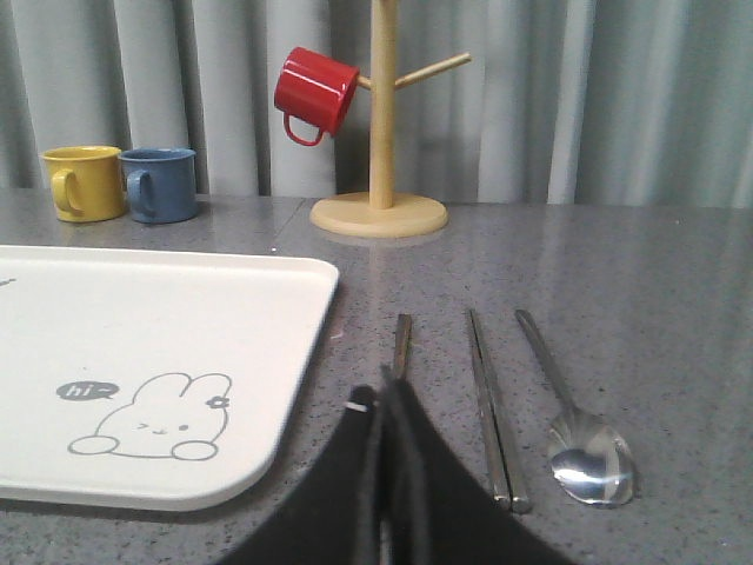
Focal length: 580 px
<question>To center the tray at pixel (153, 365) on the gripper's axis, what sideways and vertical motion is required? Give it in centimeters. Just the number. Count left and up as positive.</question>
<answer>(13.0, -9.8)</answer>
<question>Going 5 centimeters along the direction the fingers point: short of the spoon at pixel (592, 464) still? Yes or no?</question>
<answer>yes</answer>
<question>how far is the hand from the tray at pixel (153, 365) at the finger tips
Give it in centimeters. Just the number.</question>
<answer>25.2</answer>
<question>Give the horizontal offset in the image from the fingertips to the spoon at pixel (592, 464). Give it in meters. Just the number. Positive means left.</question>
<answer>-0.092</answer>
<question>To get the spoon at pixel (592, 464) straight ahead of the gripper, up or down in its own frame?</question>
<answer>down</answer>
